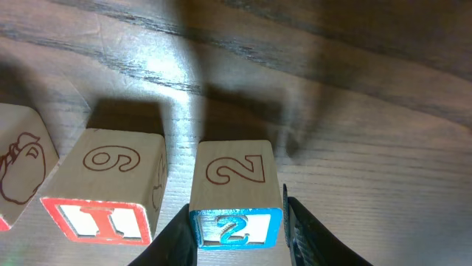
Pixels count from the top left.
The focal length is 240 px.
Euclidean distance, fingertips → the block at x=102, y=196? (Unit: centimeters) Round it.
5 cm.
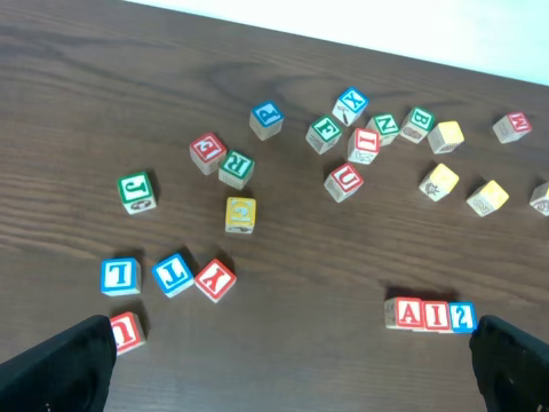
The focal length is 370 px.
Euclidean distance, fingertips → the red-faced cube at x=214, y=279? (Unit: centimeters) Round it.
28 cm.
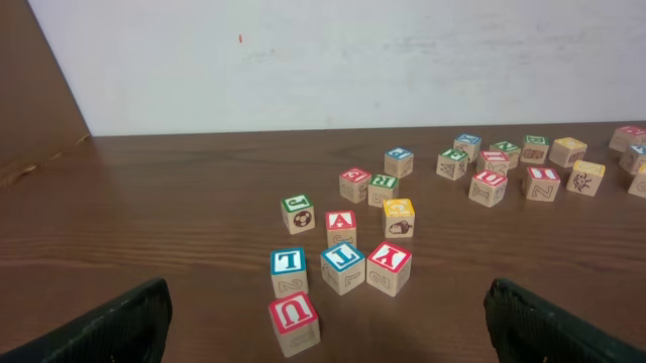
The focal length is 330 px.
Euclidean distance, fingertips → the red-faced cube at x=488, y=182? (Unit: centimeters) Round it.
34 cm.
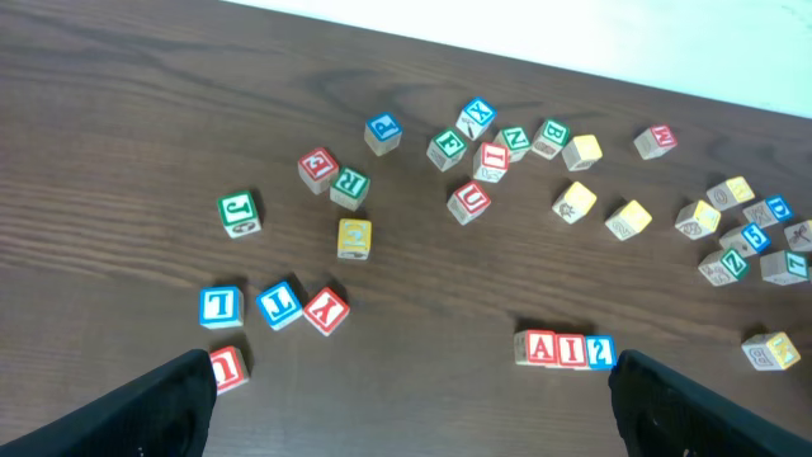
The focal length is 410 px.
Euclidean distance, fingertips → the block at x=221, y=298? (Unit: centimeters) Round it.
30 cm.
